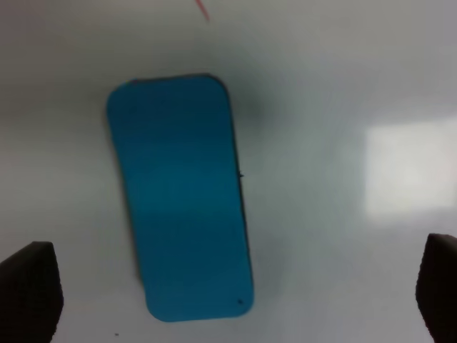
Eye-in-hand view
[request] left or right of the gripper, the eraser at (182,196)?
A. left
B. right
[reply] A.
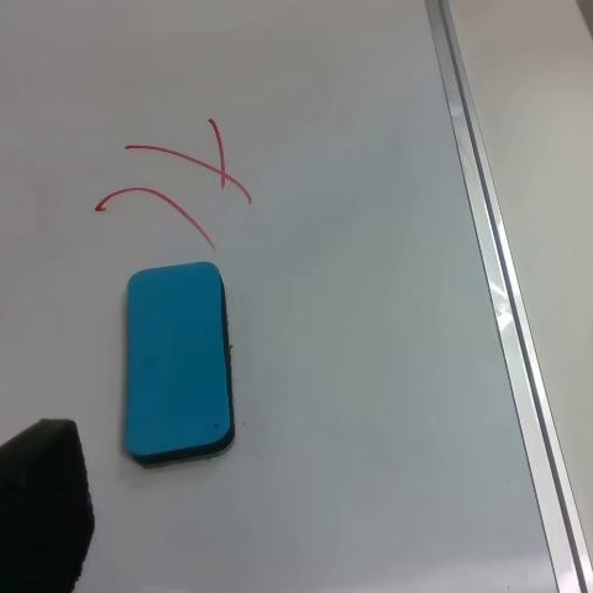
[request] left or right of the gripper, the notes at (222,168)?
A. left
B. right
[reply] A.
